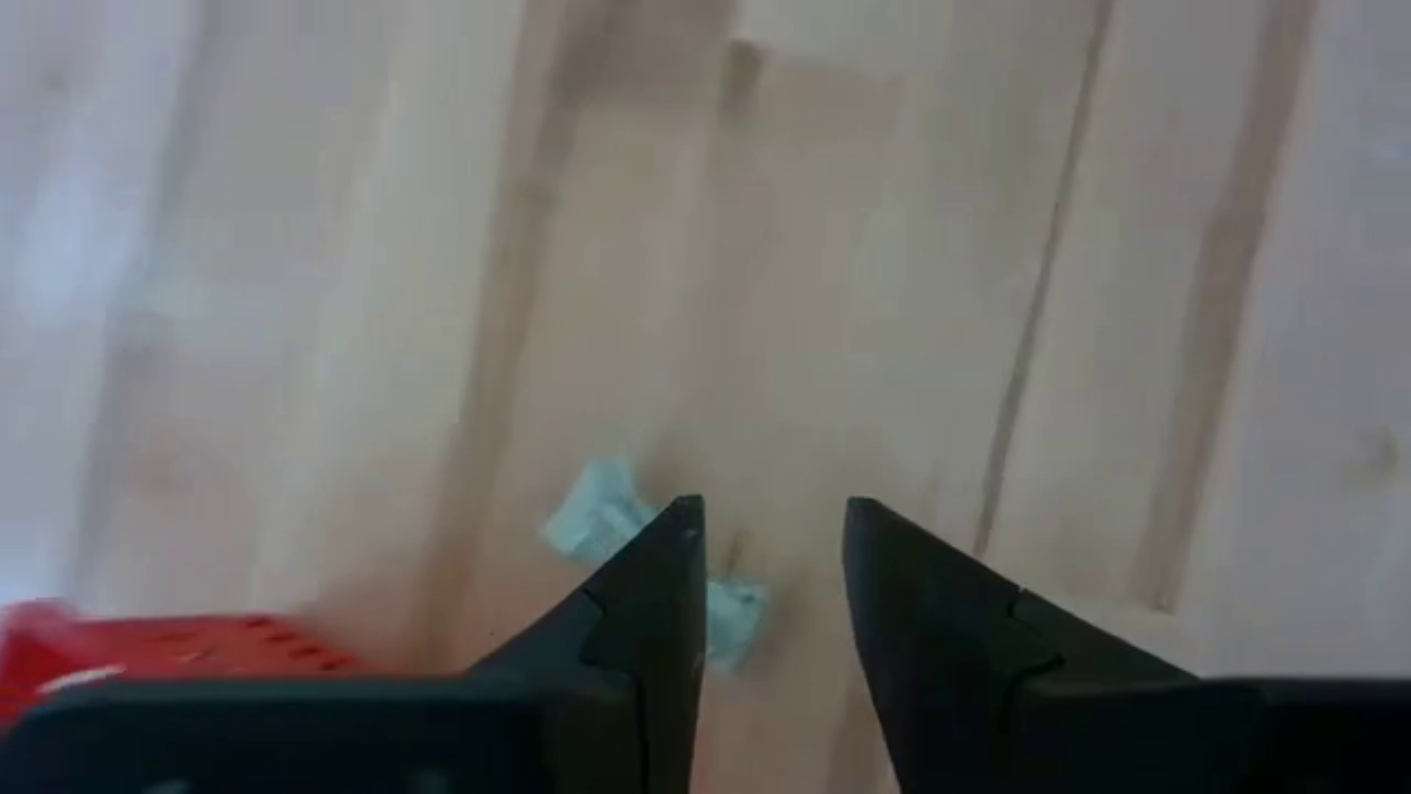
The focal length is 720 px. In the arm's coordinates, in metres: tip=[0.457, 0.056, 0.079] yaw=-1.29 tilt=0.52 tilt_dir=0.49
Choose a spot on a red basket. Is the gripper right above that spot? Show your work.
Red basket: pixel (60, 649)
Going straight down, the gripper lands at: (786, 523)
Error right in the picture ≈ -0.130 m
Error up in the picture ≈ -0.022 m
Picture right, in the arm's axes = (cos(yaw), sin(yaw)) = (cos(-1.29), sin(-1.29)) = (0.277, -0.961)
Picture up, in the arm's axes = (-sin(yaw), cos(yaw)) = (0.961, 0.277)
Move = error right · picture right + error up · picture up = -0.130 · (0.277, -0.961) + (-0.022) · (0.961, 0.277) = (-0.057, 0.119) m
Goal = tip + move = (0.457, 0.056) + (-0.057, 0.119) = (0.400, 0.175) m
Distance to move = √((-0.057)² + 0.119²) = 0.132 m
Lined up (within 0.02 m)? 0.132 ≥ 0.02, so no
